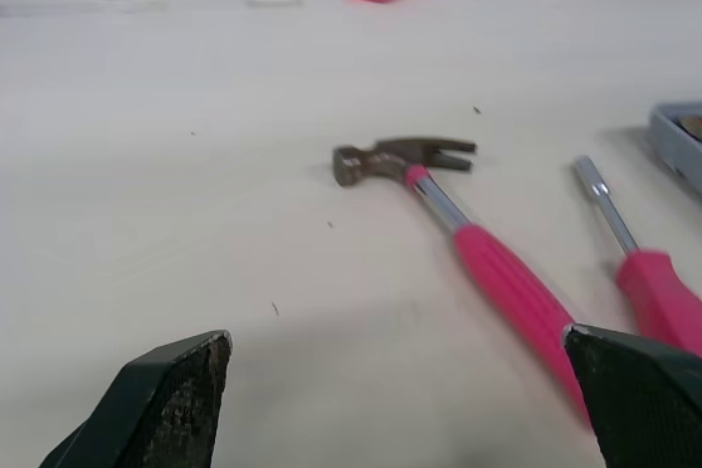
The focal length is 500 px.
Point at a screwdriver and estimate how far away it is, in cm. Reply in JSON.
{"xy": [672, 315], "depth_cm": 17.2}
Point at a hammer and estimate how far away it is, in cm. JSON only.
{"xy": [507, 282], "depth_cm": 18.6}
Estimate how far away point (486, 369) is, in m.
0.169
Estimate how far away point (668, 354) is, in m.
0.077
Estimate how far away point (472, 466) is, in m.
0.142
